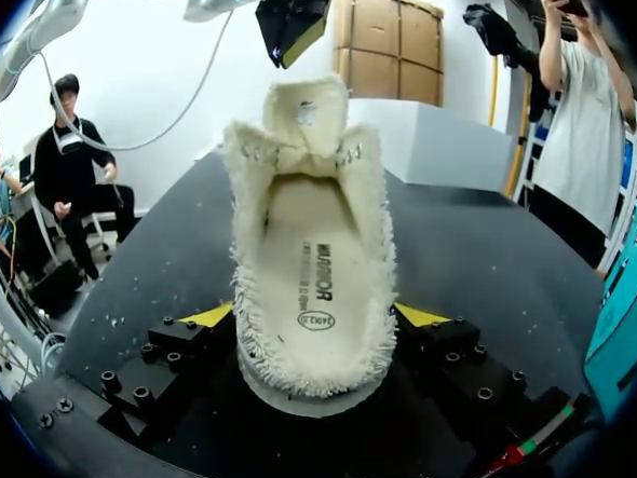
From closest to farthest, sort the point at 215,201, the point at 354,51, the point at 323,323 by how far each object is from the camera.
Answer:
1. the point at 323,323
2. the point at 215,201
3. the point at 354,51

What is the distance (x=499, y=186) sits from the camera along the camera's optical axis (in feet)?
1.34

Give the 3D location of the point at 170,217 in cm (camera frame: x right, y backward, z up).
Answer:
(-16.9, -21.9, 2.3)

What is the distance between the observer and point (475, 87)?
1197 mm

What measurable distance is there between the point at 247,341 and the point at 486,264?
0.22 meters

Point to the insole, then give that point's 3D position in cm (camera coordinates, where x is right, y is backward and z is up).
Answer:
(317,264), at (0.0, -13.8, -1.6)

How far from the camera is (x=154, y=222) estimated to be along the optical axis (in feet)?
0.68

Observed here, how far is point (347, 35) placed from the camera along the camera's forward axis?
97.2 centimetres

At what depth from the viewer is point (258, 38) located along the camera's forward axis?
985mm

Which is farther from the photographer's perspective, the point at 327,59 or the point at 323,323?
the point at 327,59

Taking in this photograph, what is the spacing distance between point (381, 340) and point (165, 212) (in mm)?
266

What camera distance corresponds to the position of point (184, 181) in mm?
318

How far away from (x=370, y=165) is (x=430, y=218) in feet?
0.58

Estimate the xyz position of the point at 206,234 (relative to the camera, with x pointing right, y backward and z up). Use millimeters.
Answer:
(-105, -197, 3)

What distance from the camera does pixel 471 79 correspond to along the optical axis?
1.17 metres

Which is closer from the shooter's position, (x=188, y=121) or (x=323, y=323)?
(x=323, y=323)

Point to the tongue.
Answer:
[308,112]

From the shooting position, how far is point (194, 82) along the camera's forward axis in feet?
3.50

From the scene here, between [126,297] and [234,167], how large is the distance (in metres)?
0.13

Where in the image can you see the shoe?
(376,251)
